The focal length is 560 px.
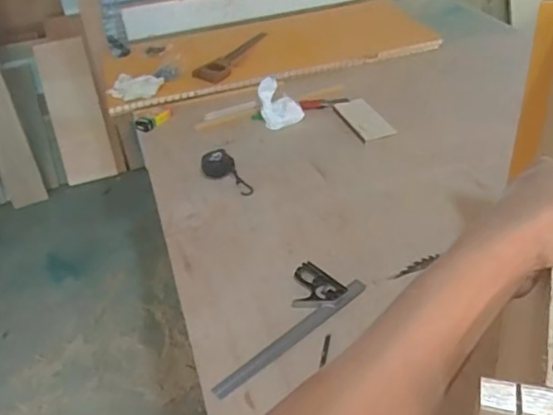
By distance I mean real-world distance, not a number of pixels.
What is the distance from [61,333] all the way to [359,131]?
1.312m

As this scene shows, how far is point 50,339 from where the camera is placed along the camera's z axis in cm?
195.7

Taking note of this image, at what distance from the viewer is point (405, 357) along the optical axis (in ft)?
0.918

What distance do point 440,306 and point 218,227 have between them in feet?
2.681

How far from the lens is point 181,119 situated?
143.6cm

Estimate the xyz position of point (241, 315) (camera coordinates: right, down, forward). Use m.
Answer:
(-0.057, 0.175, 0.908)

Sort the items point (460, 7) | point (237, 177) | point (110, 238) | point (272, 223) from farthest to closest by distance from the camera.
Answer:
point (110, 238)
point (460, 7)
point (237, 177)
point (272, 223)

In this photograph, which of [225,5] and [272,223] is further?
[225,5]

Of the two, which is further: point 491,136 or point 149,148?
point 149,148

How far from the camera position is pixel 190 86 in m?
1.508

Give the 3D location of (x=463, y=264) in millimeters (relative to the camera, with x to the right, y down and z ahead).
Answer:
(101, 31, 303)

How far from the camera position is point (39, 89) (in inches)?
101.14

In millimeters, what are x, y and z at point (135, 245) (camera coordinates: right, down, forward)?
(-562, 151, 2241)

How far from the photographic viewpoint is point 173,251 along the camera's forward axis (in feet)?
3.421

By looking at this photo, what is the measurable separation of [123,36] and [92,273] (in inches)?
37.37

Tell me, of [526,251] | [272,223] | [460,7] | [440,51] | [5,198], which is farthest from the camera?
[5,198]

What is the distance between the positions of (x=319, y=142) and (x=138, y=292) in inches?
43.60

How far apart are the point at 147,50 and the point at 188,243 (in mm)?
939

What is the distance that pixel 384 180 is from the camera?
116.2 cm

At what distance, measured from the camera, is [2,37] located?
244.3 cm

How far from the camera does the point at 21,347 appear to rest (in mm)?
1926

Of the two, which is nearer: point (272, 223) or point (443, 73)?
point (272, 223)

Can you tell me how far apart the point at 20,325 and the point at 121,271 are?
0.398 metres
